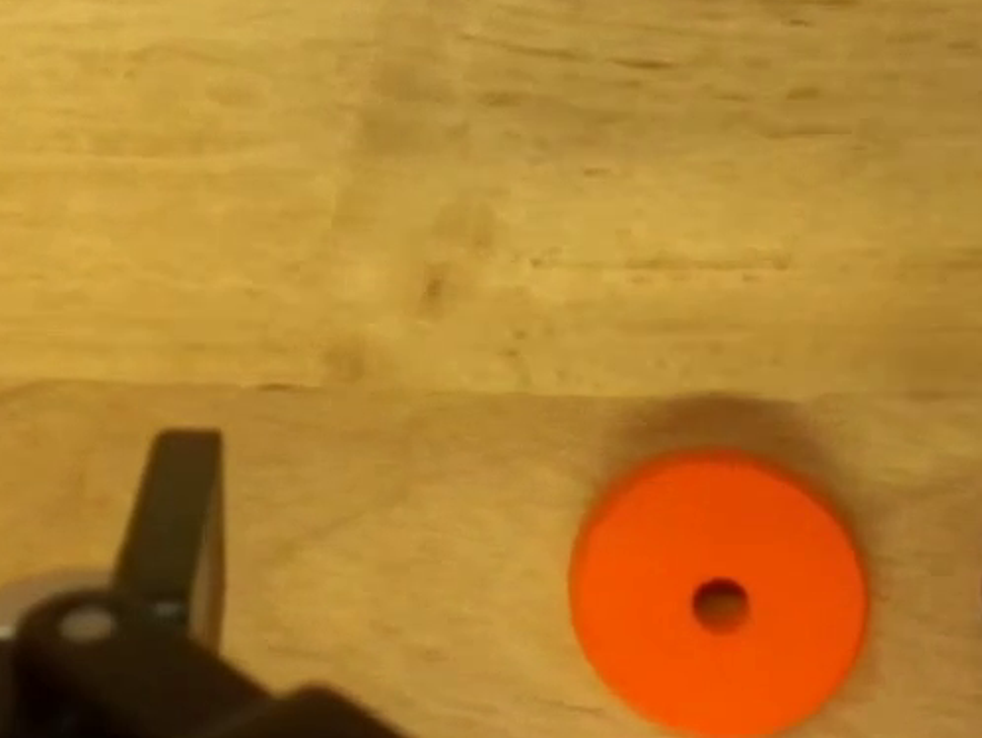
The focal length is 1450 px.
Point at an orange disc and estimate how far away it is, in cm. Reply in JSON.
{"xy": [712, 571], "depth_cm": 18.0}
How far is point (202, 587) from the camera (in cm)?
12.9
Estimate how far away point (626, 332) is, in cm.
19.0
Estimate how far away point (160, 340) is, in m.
0.202
